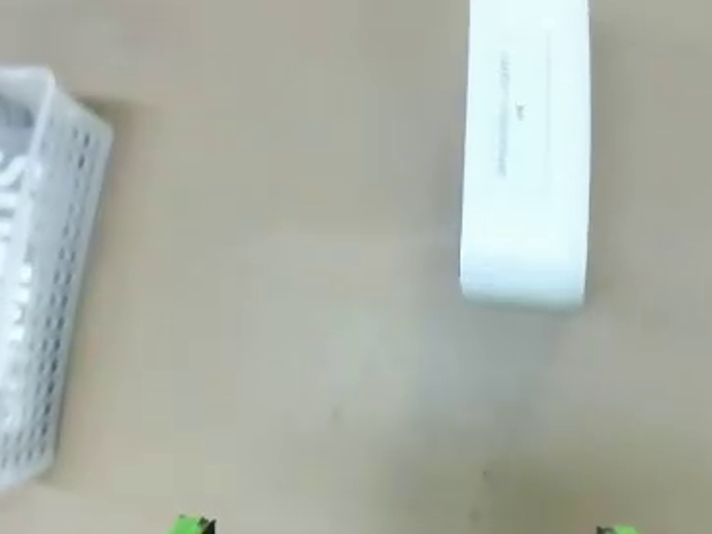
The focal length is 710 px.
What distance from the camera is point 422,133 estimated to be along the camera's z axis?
0.333 meters

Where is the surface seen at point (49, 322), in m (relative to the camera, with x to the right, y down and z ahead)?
(-0.165, 0.028, 0.358)

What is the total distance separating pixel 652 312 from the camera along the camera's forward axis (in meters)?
0.292

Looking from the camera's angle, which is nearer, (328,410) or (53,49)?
(328,410)

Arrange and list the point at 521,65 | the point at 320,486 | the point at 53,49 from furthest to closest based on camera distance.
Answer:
the point at 53,49 → the point at 320,486 → the point at 521,65

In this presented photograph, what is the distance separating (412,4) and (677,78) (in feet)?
0.436

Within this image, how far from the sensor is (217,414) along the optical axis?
358 millimetres

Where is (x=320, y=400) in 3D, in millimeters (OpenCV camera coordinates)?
(-17, 64, 339)

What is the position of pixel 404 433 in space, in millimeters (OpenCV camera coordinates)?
(23, 77, 324)

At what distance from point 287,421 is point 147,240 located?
0.127m

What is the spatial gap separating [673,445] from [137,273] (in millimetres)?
287

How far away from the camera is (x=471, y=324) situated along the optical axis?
31.9cm

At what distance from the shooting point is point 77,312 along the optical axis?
0.393 m

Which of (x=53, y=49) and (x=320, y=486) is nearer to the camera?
(x=320, y=486)

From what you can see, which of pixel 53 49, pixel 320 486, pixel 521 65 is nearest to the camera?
pixel 521 65

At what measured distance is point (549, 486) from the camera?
30.0cm

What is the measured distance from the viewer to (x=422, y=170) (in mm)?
332

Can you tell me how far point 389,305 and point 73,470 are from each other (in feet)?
0.713

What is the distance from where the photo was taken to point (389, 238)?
1.097 ft

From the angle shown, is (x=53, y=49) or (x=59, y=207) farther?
(x=53, y=49)

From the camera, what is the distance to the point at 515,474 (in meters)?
0.306

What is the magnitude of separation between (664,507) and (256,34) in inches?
12.23

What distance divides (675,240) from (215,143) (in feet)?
0.768
